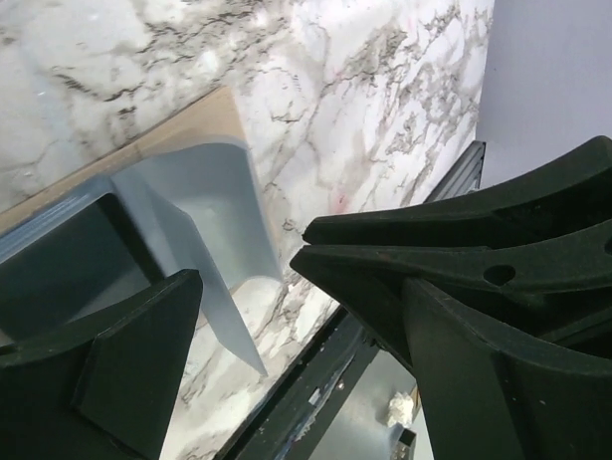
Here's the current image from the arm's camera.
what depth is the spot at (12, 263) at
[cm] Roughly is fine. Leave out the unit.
13

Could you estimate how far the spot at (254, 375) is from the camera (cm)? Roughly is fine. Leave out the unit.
28

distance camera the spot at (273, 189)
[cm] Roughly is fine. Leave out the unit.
24

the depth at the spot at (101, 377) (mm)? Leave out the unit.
82

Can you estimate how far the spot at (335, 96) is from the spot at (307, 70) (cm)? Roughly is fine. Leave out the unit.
4

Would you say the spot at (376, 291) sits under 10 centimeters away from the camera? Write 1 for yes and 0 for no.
0

